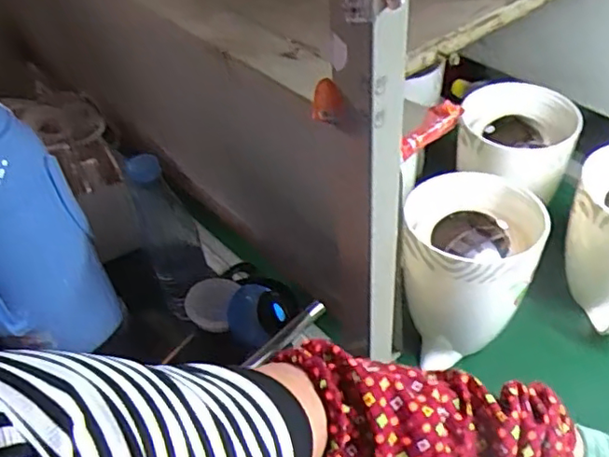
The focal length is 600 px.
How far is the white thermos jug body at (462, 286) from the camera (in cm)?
63.0
